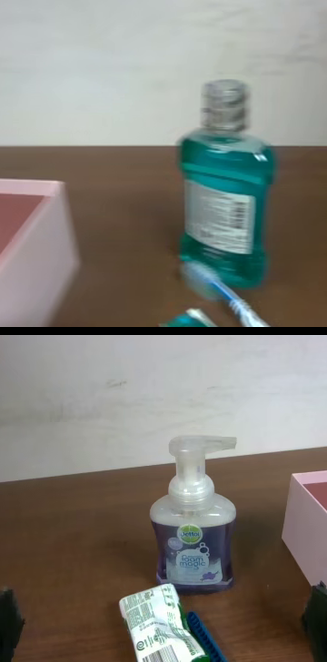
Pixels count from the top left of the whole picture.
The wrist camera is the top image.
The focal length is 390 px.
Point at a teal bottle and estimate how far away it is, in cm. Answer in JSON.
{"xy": [225, 189], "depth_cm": 30.1}
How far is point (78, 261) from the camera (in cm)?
38.8
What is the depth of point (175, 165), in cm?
56.9
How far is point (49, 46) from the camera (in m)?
0.581
